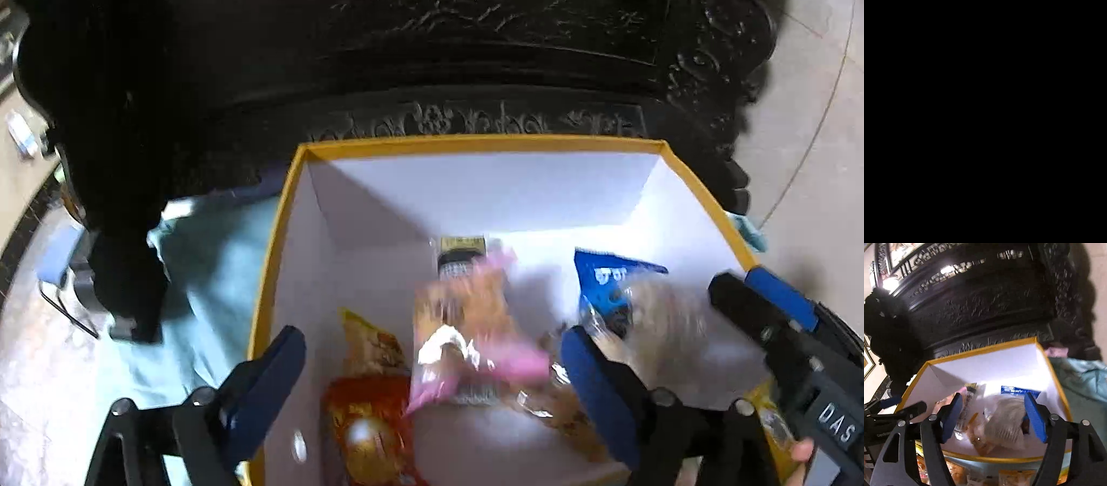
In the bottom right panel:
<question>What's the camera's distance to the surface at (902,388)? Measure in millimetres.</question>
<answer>386mm</answer>
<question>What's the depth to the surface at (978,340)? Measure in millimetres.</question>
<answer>382mm</answer>
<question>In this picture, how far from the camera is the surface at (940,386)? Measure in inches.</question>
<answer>14.6in</answer>
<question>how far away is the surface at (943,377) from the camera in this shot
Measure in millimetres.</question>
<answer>363mm</answer>
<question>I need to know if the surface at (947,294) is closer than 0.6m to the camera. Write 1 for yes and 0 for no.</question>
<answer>1</answer>
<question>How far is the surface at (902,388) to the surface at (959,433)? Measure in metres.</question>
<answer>0.335m</answer>
